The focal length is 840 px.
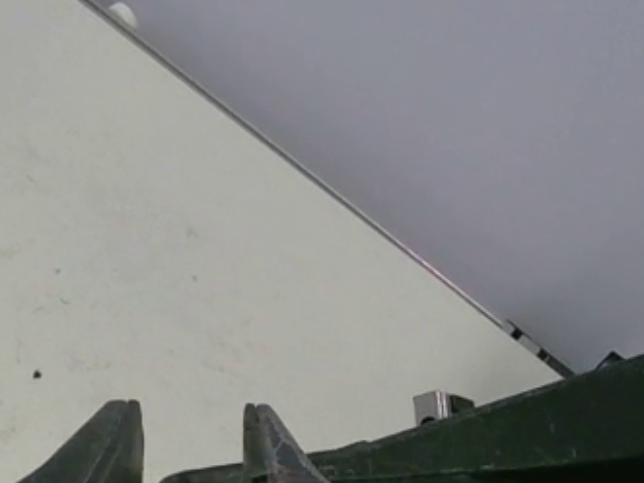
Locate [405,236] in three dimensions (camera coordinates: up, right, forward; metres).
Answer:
(0.003, 0.082, 0.877)

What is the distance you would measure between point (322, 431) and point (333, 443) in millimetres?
11

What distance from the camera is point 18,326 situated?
0.52 m

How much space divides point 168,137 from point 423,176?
25.3 centimetres

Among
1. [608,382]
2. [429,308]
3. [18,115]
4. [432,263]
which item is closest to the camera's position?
[608,382]

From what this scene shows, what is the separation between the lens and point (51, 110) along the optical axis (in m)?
0.72

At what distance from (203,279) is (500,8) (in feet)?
1.18

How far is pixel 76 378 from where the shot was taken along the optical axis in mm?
505

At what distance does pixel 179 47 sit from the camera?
3.107 feet

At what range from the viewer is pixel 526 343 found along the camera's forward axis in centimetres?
82.0

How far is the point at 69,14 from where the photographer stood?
864mm

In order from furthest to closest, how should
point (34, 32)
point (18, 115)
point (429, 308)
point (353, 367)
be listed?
point (34, 32) → point (429, 308) → point (18, 115) → point (353, 367)

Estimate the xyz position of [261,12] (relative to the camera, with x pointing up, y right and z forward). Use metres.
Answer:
(0.232, -0.065, 0.886)

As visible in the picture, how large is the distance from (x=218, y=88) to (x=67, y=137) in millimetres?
271

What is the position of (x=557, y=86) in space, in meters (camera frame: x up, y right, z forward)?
(0.131, 0.199, 0.769)

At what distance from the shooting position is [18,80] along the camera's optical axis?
0.73 meters

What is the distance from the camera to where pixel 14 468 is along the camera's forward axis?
43.7 centimetres

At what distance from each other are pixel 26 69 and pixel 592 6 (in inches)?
19.15

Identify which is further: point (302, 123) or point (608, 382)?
point (302, 123)

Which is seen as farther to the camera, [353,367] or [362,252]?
[362,252]

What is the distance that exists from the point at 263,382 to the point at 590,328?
1.216 ft

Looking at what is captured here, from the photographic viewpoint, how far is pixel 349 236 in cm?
77.9

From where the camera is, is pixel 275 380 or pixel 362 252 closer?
pixel 275 380
